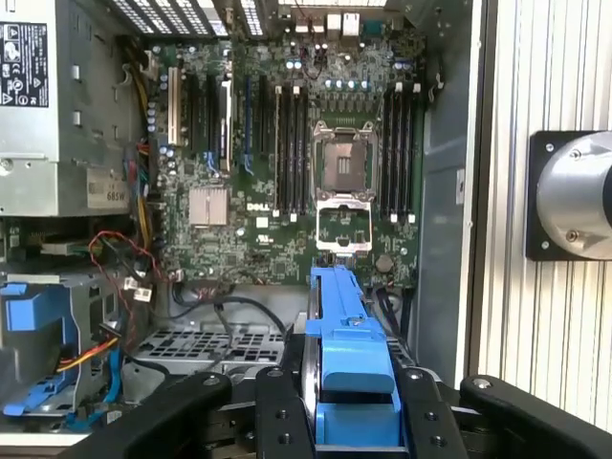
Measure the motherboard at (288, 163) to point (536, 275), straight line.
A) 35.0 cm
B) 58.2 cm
A
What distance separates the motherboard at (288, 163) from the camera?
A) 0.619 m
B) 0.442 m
B
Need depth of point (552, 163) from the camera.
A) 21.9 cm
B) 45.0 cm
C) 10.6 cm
B
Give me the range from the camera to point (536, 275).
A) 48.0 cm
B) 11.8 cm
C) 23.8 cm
A
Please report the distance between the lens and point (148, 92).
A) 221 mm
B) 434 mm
B
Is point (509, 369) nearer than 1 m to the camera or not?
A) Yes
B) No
A
